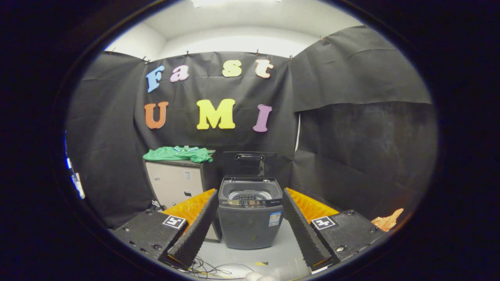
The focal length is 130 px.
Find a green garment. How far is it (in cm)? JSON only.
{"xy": [167, 153], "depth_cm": 59.1}
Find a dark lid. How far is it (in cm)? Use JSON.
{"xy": [247, 164], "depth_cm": 82.7}
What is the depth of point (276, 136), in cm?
121.9
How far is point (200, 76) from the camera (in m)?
0.995
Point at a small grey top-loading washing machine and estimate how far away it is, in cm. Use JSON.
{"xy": [250, 193], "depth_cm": 80.4}
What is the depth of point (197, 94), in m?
1.025
